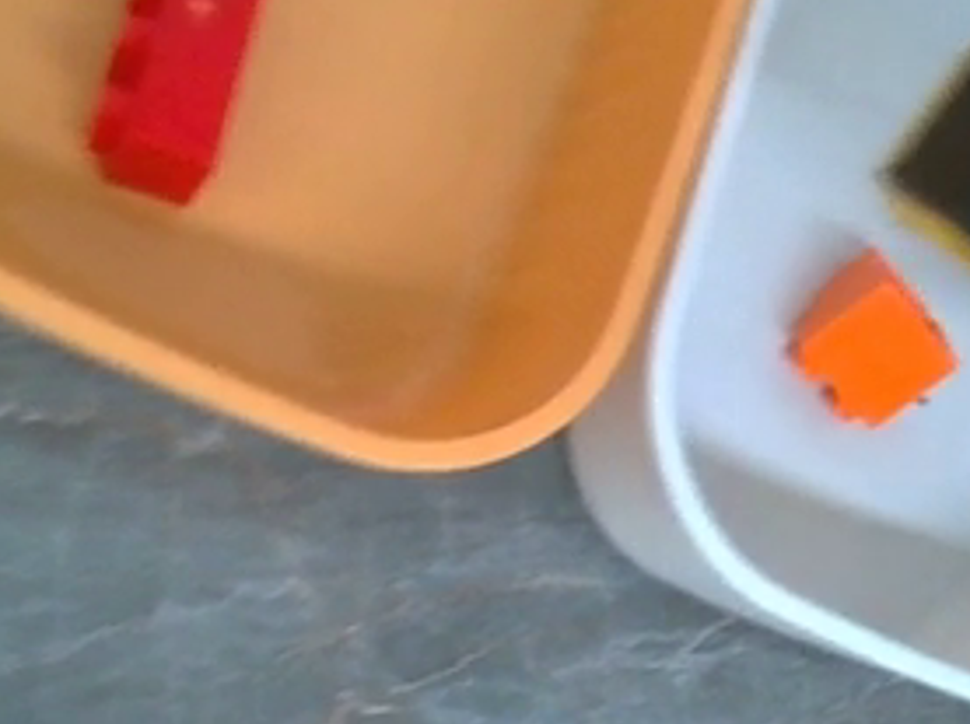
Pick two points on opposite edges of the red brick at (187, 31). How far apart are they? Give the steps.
Physical size: about 2.5 cm
Edge pixels: (127, 13), (248, 50)
Size in pixels = sqrt((248 - 127)^2 + (50 - 13)^2) = 127 px
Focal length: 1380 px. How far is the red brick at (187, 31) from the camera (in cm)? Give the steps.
Distance from the camera = focal length * physical size / size in pixels = 1380 * 2.5 / 127 = 27.2 cm
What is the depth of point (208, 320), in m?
0.30
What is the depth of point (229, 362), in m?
0.30
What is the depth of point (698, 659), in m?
0.35
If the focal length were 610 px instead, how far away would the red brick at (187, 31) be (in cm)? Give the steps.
Distance from the camera = focal length * physical size / size in pixels = 610 * 2.5 / 127 = 12.0 cm
